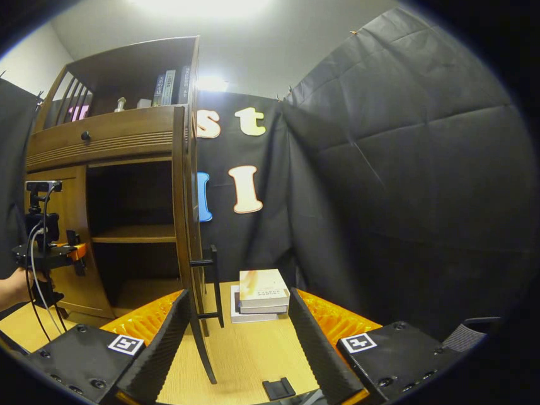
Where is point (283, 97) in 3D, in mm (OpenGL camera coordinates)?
(145, 1002, -1518)

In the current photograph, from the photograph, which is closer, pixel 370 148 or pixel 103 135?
pixel 103 135

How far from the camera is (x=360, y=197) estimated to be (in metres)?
0.74

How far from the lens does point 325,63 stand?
0.81m

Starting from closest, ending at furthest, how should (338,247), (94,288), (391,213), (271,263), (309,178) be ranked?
(94,288)
(391,213)
(338,247)
(309,178)
(271,263)

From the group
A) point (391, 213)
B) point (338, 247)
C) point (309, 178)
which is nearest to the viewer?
point (391, 213)

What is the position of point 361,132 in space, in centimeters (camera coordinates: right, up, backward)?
(35.8, 29.7, -67.6)

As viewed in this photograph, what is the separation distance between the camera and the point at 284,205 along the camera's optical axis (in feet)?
4.25

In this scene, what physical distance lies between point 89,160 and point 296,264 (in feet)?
3.82

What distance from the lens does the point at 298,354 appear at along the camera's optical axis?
0.40m

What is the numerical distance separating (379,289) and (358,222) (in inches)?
12.28

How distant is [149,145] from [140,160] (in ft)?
0.15

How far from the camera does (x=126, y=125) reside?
0.38 m

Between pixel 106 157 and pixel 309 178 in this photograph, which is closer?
pixel 106 157

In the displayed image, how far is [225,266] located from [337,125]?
1.06 metres

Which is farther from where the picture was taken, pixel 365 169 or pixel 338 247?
pixel 338 247

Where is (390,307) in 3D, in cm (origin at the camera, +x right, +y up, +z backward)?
(45.8, -41.8, -55.0)

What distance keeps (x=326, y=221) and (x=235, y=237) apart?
0.55m

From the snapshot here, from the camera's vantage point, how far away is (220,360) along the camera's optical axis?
1.224 ft

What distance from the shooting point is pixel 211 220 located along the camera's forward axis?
114.2cm

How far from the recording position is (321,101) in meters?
0.91

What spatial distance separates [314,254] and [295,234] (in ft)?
0.67

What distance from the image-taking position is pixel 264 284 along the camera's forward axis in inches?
27.24
